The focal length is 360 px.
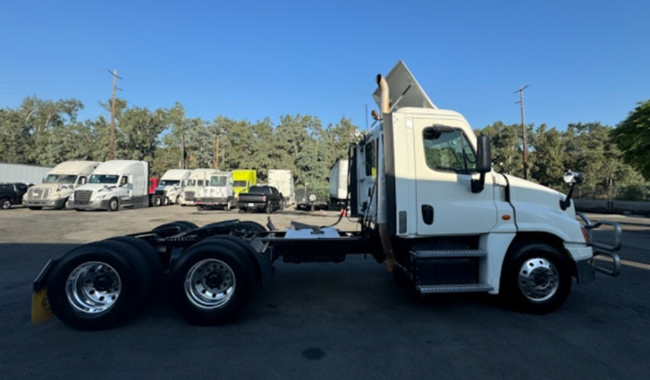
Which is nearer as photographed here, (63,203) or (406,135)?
(406,135)

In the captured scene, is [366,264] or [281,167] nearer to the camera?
[366,264]

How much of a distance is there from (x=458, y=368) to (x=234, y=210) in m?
24.2

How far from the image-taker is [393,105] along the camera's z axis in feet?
18.3

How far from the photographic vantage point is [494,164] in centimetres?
539

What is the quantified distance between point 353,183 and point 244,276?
9.56 feet

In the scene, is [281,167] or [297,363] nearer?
[297,363]

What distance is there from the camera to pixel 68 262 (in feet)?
13.6

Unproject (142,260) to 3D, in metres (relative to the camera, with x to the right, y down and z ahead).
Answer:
(-2.24, 0.87, 4.38)

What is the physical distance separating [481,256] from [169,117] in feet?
212

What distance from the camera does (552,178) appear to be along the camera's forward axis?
134ft

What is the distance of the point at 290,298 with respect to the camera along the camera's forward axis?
549 cm

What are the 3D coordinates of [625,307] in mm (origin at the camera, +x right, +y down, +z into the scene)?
(4343, 1698, 5133)

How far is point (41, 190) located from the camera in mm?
21734

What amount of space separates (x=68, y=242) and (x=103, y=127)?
53988 mm

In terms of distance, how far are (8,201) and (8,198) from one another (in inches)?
6.5

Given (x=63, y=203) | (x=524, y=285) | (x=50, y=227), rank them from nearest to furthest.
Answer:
1. (x=524, y=285)
2. (x=50, y=227)
3. (x=63, y=203)

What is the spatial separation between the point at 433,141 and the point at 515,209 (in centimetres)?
142

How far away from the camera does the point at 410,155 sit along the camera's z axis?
474 cm

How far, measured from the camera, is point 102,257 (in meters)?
4.19

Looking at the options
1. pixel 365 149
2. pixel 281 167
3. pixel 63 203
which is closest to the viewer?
pixel 365 149

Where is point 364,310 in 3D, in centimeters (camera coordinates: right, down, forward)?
(55, 168, 497)

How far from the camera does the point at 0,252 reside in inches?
347
